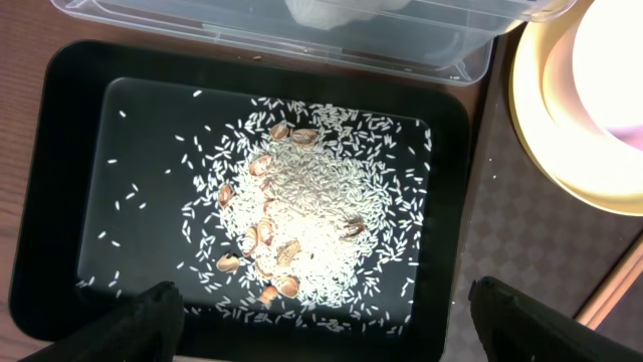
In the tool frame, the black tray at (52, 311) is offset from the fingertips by 0.18 metres left, 0.10 metres down and 0.08 metres forward.
